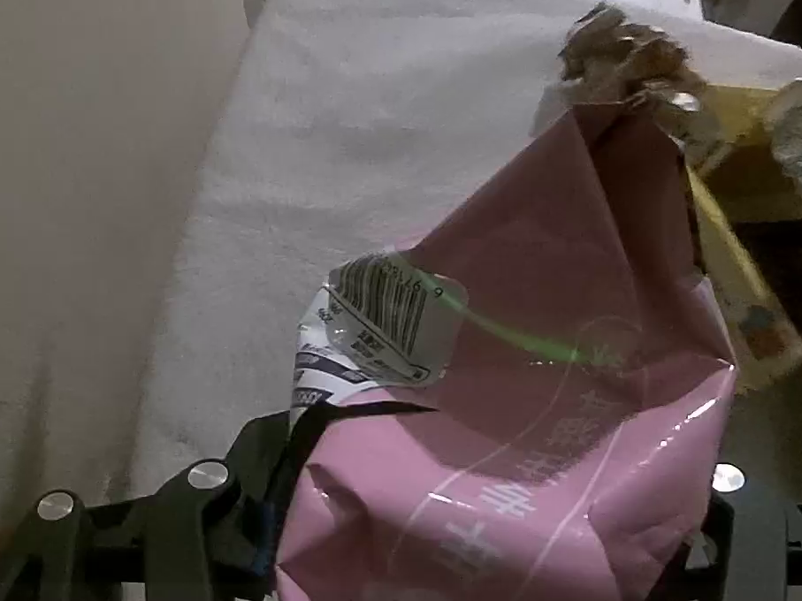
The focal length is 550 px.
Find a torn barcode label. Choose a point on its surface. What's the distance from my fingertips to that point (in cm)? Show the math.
Where the fingertips would meet: at (467, 381), depth: about 13.1 cm
Torn barcode label: at (395, 319), depth: about 9.2 cm
Ahead = object depth - fingertip depth = 9.2 - 13.1 = -3.9 cm
Right of the fingertips: about -1.2 cm
Down from the fingertips: about -2.1 cm
Straight-line distance = sqrt(ahead^2 + right^2 + down^2) = sqrt((-3.9)^2 + (-1.2)^2 + (-2.1)^2) = 4.6 cm
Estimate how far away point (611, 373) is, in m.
0.083
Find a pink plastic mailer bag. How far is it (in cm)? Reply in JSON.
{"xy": [469, 562], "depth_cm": 6.2}
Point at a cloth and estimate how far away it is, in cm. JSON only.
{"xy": [385, 87], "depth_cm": 28.0}
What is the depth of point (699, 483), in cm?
7.0
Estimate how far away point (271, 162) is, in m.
0.246
